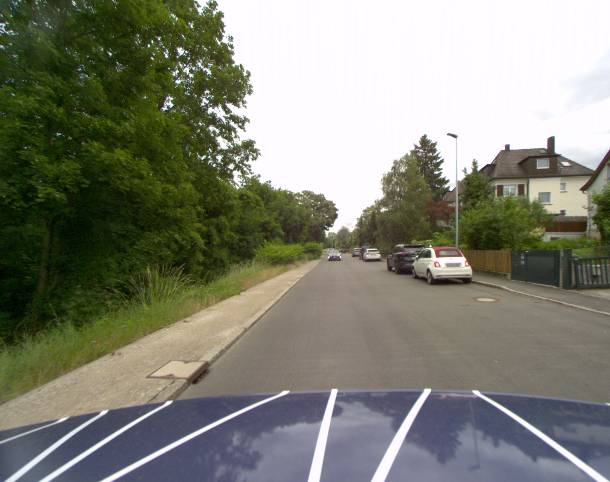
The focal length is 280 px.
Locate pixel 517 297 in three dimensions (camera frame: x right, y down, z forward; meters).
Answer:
(6.41, 1.70, 7.56)

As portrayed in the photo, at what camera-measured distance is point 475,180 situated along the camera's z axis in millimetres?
17863

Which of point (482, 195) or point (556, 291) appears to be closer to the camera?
point (556, 291)

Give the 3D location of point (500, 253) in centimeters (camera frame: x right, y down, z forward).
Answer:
(908, 59, 1179)

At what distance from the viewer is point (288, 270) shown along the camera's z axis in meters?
18.8

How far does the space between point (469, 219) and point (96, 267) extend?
15.1 m

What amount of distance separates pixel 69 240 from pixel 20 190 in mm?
3142

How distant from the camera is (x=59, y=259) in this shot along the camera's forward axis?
8659 mm

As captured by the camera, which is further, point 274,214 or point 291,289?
point 274,214

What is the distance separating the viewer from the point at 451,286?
10.6 m

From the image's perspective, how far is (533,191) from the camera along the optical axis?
26.0 meters

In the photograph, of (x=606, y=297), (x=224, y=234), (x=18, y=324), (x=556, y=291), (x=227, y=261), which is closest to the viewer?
(x=606, y=297)

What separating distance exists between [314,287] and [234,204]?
14103mm

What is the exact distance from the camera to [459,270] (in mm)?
9856

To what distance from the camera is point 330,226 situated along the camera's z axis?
254 feet

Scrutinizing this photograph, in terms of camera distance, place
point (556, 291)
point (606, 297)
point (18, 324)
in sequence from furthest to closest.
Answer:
point (18, 324), point (556, 291), point (606, 297)

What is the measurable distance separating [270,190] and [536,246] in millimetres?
28722

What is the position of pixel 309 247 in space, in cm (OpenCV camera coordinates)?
(101, 107, 4234)

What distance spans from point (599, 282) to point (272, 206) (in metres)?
29.3

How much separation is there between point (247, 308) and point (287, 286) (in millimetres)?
4408

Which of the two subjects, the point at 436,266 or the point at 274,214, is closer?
the point at 436,266

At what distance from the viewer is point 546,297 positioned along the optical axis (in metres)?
7.28

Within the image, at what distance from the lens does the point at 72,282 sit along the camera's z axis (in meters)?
8.67
